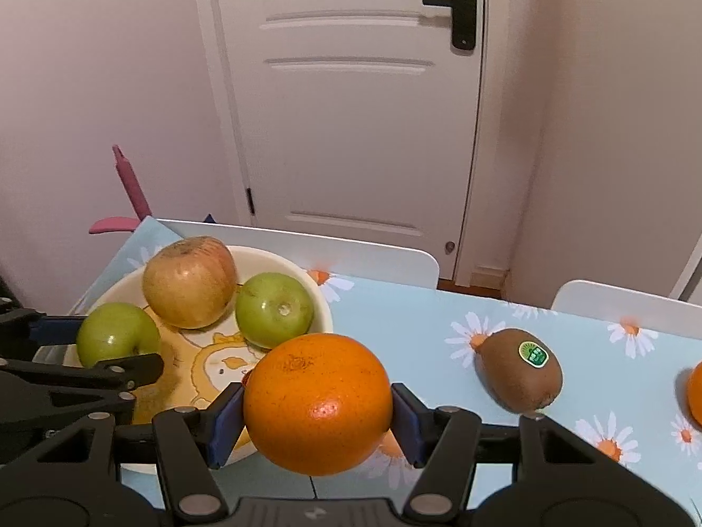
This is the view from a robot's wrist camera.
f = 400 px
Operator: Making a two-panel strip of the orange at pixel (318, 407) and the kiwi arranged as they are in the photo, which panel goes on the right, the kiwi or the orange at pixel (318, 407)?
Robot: the kiwi
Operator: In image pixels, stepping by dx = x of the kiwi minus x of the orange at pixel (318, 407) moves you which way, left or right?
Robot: right
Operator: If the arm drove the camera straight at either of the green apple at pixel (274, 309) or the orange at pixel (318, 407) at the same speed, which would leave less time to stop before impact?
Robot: the orange
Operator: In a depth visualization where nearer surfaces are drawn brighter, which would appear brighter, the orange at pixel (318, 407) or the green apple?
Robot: the orange
